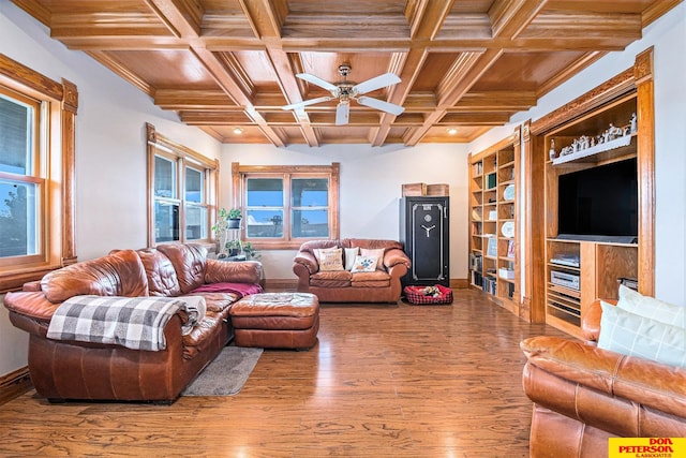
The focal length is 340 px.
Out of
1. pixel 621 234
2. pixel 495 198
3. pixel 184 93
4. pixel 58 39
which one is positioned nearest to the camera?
pixel 58 39

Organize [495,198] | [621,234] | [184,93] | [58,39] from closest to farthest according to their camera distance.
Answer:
[58,39]
[621,234]
[184,93]
[495,198]

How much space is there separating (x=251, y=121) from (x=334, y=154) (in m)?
1.90

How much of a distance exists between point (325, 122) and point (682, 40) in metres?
3.46

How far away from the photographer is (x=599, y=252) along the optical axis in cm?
329

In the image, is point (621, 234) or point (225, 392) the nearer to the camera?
point (225, 392)

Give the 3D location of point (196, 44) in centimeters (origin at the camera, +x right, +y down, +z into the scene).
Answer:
(-115, -145, 266)

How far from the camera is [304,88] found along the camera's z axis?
12.4 feet

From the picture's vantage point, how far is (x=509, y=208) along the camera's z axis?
5109 mm

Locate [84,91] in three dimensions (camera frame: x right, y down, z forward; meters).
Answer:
(-2.23, -1.18, 2.92)

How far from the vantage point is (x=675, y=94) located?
2.32m

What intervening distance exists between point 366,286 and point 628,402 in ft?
12.7

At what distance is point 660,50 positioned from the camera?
243 centimetres

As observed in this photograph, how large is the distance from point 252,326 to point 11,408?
1.65m

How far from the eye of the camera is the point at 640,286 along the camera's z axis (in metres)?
2.62

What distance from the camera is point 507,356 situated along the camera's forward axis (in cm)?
309

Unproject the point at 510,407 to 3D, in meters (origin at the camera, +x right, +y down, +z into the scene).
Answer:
(1.11, 1.18, 2.25)

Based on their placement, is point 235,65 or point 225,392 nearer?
point 225,392

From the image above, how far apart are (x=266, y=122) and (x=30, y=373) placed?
360cm

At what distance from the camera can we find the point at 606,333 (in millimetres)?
1484

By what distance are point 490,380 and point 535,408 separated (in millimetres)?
1123

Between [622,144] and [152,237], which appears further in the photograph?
[152,237]

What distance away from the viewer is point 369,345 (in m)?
3.36
